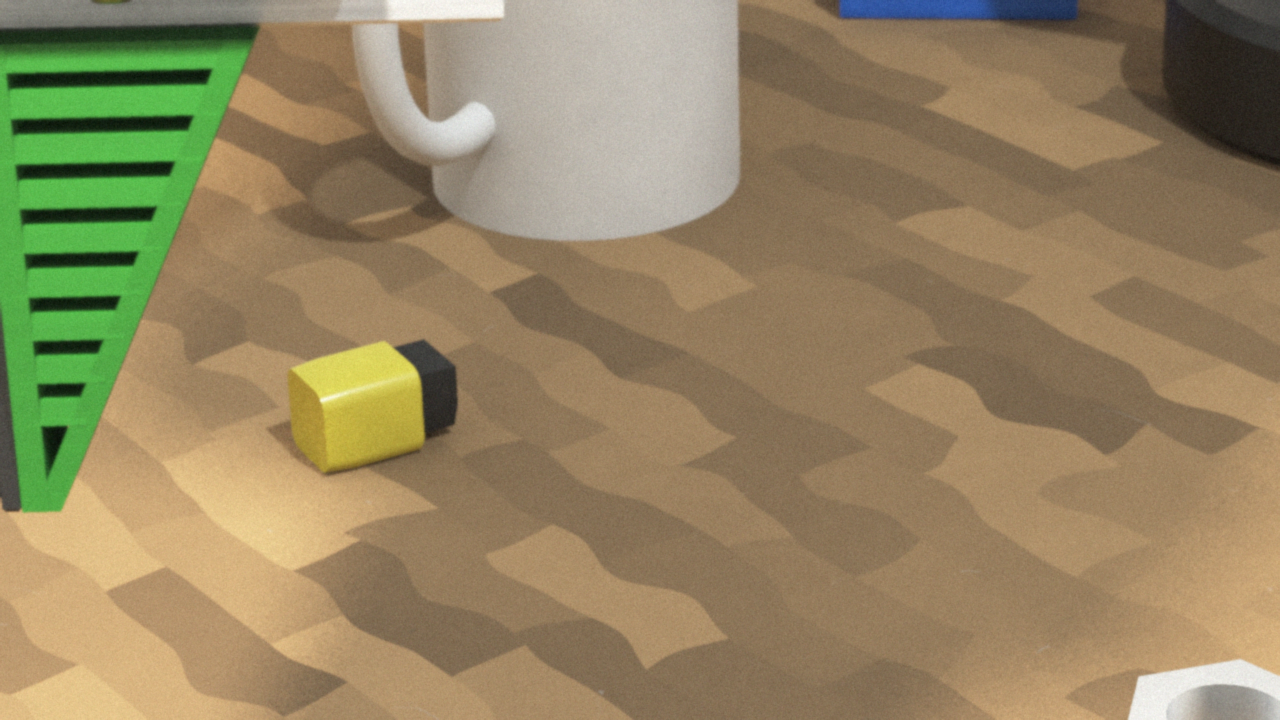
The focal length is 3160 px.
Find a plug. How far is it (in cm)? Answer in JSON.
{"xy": [370, 403], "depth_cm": 63.4}
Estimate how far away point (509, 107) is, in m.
0.726
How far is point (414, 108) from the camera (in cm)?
70.8
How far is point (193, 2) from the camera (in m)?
0.327
